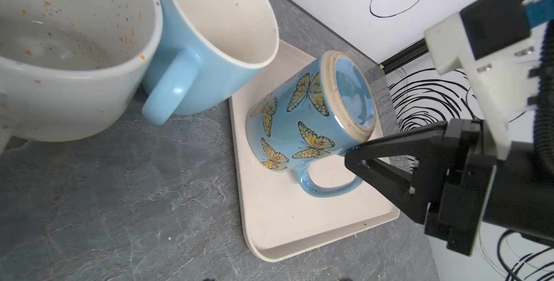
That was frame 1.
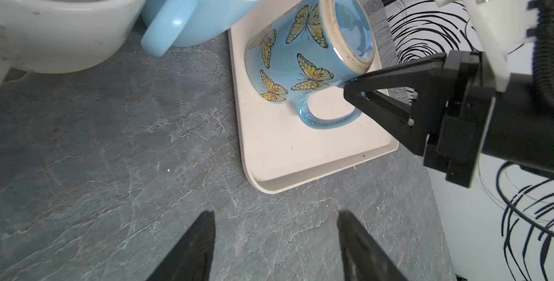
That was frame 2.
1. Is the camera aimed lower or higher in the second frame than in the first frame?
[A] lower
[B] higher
A
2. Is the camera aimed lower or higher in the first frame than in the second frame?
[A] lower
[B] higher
B
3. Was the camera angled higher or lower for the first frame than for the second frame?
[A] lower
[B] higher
B
